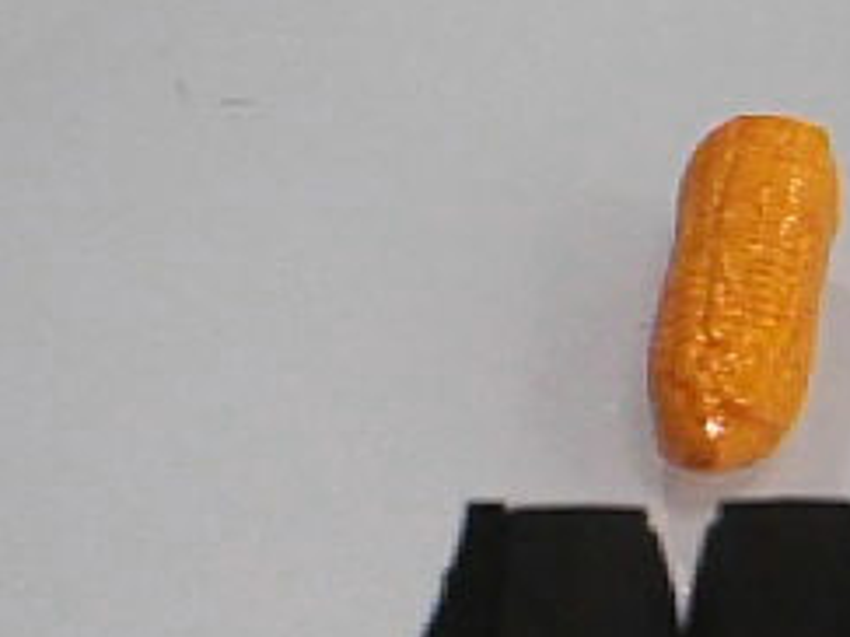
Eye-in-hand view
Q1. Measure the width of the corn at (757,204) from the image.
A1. 3.8 cm

